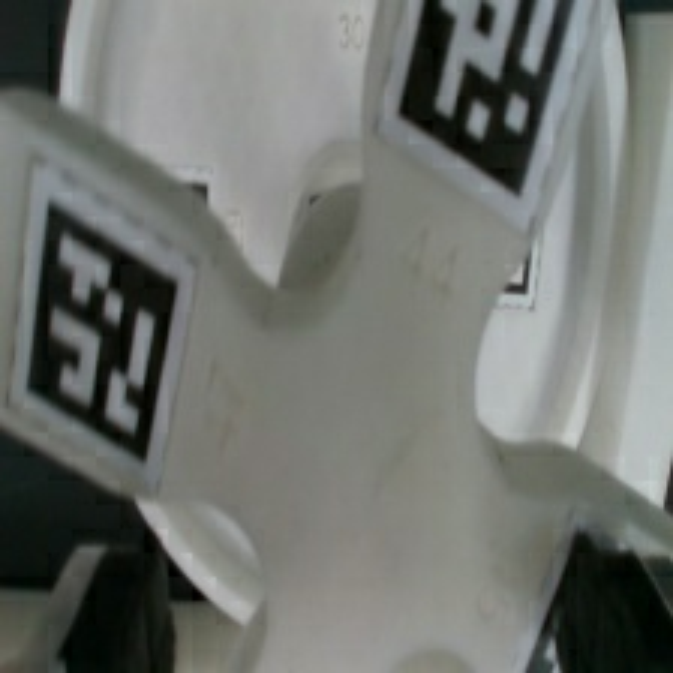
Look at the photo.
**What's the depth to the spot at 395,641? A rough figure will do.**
9 centimeters

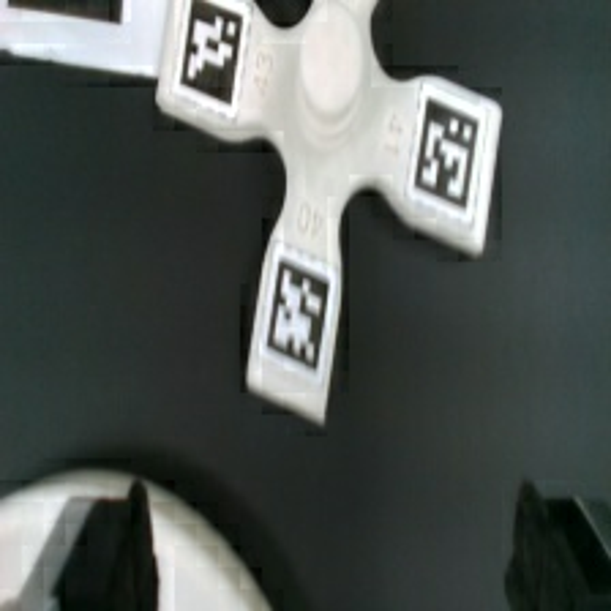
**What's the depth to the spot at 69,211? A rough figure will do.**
17 centimeters

